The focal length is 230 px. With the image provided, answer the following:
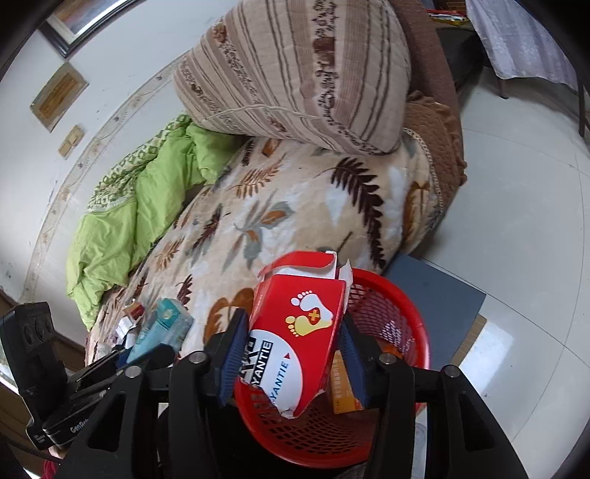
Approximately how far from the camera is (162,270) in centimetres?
56.7

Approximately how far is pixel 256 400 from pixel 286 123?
473 millimetres

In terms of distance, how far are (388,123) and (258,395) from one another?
385mm

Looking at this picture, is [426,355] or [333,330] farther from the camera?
[426,355]

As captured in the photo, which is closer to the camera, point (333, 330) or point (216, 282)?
point (333, 330)

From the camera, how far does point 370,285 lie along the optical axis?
0.217 m

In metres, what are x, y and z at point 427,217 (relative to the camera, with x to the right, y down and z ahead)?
(0.270, -0.072, 0.384)

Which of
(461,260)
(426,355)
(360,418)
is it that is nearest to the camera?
(426,355)

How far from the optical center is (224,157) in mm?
718

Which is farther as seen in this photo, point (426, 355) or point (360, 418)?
point (360, 418)

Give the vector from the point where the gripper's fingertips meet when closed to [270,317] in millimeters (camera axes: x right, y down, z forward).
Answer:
(-11, -5, -20)

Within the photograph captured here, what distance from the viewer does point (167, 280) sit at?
0.508 meters

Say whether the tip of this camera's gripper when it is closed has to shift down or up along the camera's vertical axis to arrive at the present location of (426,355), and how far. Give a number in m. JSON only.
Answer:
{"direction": "down", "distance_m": 0.044}

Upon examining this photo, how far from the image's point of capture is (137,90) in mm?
706

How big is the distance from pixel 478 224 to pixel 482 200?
4.43 inches

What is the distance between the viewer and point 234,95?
43.2 centimetres

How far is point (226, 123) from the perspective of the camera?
617 mm

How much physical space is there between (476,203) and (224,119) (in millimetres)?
884

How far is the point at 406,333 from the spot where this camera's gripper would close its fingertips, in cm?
13.1

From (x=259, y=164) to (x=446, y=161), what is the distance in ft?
1.531

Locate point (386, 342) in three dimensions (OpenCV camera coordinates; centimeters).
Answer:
(11.3, 10.5, 23.7)

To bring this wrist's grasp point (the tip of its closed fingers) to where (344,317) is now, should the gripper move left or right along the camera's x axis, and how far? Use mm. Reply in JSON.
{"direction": "right", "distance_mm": 25}

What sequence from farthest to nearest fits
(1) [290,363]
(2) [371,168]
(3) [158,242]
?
(3) [158,242] → (2) [371,168] → (1) [290,363]

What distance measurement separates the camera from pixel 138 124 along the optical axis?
0.796m

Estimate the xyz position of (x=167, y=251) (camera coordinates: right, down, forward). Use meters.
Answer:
(-0.378, -0.010, 0.623)

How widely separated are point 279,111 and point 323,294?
396mm

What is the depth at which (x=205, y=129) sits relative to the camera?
70.7 centimetres
